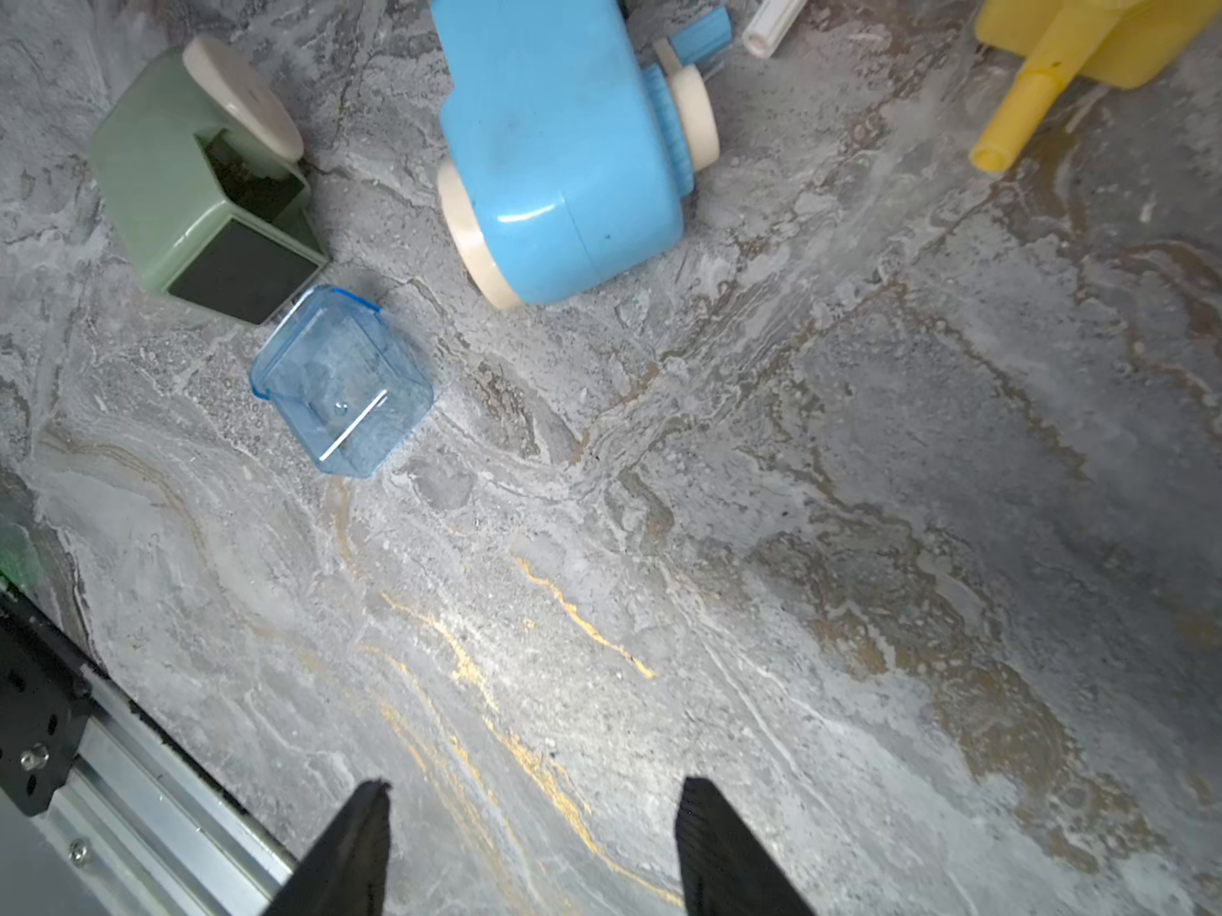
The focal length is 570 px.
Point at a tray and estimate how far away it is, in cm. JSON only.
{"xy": [344, 383], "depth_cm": 24.3}
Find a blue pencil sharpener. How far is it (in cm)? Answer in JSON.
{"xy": [560, 149], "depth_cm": 15.6}
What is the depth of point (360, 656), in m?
0.237
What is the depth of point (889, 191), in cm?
17.8
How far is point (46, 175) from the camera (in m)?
0.311
